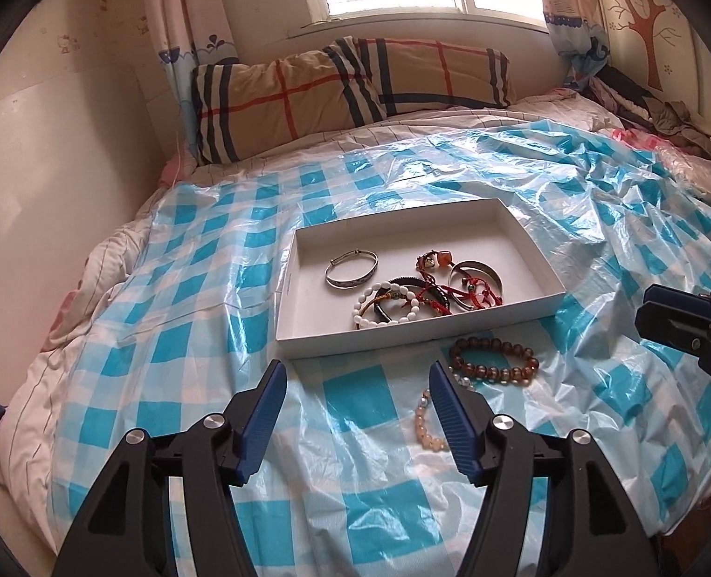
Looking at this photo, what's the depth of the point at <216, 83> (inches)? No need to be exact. 27
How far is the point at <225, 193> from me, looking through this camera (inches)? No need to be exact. 26
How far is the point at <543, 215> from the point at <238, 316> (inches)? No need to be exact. 17
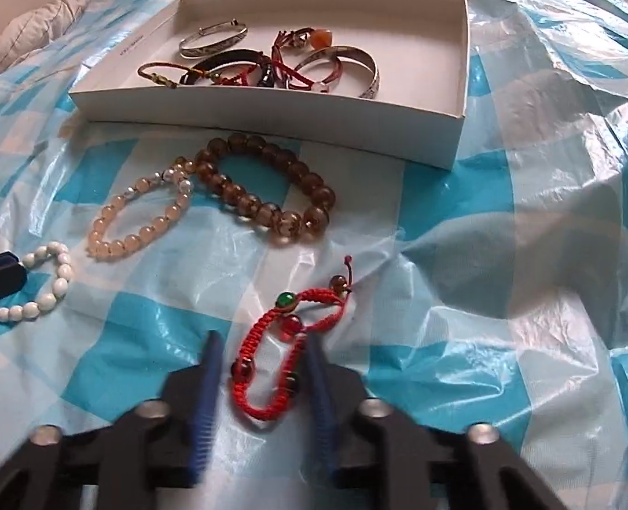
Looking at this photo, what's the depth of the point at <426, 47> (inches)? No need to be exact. 9
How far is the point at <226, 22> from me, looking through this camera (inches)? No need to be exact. 11
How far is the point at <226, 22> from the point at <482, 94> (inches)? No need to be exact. 10
